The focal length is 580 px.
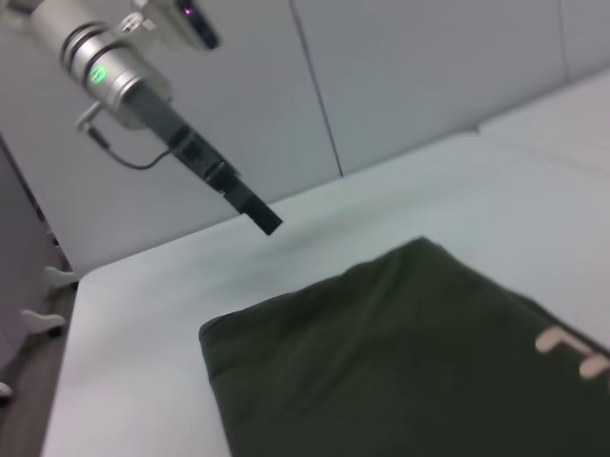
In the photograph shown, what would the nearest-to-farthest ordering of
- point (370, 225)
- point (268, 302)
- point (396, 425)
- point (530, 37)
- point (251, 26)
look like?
point (396, 425) → point (268, 302) → point (370, 225) → point (251, 26) → point (530, 37)

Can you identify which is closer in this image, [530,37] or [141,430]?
[141,430]

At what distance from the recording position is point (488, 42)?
0.881 meters

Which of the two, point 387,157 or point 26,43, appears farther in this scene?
point 387,157

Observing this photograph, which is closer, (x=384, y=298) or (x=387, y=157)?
(x=384, y=298)

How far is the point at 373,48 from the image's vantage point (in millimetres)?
831

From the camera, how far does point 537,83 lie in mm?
908

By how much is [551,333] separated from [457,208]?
0.250 meters

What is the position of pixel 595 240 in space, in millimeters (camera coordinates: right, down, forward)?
(245, 9, 502)

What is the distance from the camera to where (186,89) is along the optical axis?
0.779 m

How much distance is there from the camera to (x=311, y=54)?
80.9 centimetres

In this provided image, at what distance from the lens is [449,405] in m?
0.378

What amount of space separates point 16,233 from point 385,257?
186.7cm

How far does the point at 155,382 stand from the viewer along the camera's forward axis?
1.737 ft

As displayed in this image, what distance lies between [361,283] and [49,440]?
0.307m

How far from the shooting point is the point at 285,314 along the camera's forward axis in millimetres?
543

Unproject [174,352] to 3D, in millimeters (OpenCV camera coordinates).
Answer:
(-132, 120, 566)

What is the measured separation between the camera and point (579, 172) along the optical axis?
24.24 inches

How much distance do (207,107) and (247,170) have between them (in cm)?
10.6

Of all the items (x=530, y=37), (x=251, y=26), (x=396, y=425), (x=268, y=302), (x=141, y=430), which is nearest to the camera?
(x=396, y=425)

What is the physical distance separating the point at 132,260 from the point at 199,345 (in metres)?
0.301

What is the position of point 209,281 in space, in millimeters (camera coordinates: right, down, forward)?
(-120, 60, 682)

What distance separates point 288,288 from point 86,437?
23.2cm
